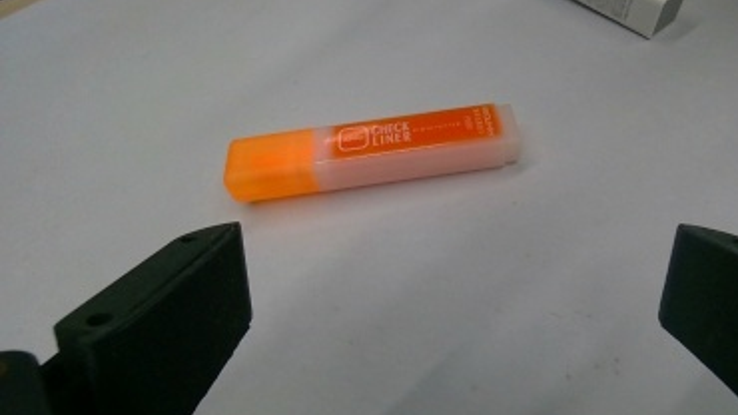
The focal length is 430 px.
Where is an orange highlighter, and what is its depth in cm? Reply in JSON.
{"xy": [310, 160], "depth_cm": 16.9}
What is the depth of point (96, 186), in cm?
20.3
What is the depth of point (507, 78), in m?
0.203
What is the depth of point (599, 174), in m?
0.169
